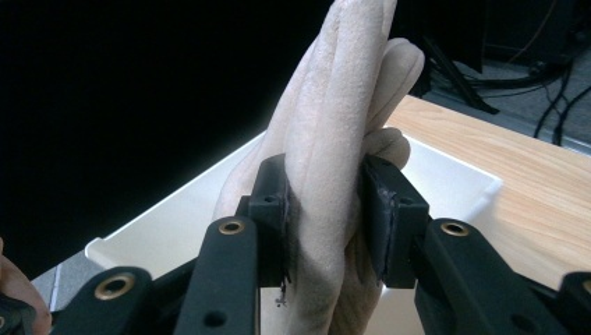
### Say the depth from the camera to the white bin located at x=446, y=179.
Looks like 23.2 cm.

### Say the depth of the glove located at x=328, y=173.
Looks like 8.1 cm.

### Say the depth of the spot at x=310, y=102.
Looks like 8.6 cm.

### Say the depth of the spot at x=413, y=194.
Looks like 7.7 cm.

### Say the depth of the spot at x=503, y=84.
Looks like 133.6 cm.

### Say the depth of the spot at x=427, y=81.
Looks like 145.5 cm.

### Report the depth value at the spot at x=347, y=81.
The camera is 8.0 cm from the spot at x=347, y=81.

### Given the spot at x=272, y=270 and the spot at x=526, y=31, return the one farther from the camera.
The spot at x=526, y=31 is more distant.

